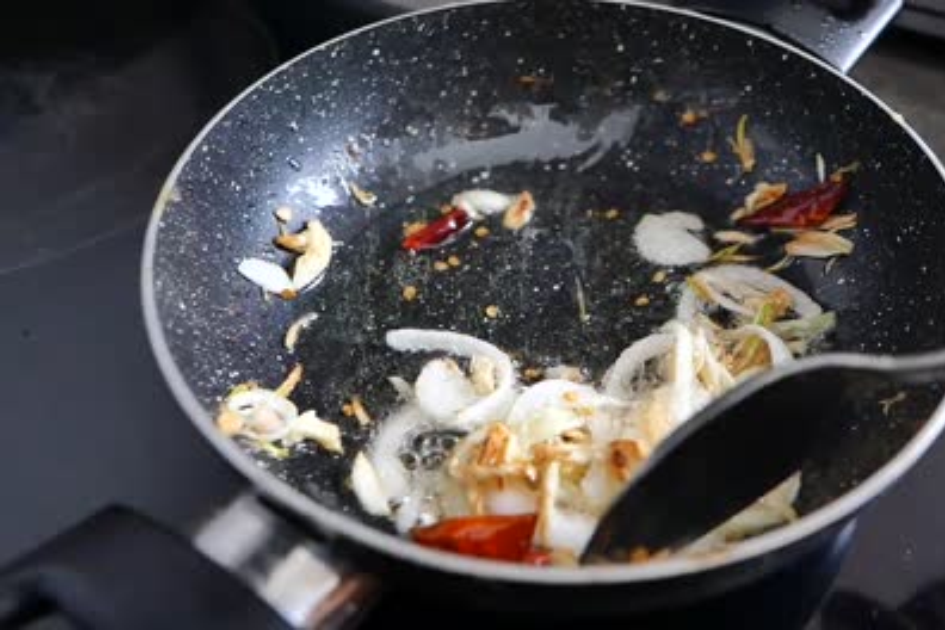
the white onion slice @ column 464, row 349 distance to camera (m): 0.562
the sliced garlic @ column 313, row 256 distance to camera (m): 0.585
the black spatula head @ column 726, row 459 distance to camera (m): 0.465
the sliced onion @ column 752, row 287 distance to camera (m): 0.579
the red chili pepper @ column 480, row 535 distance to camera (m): 0.480
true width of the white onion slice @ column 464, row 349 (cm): 2.7
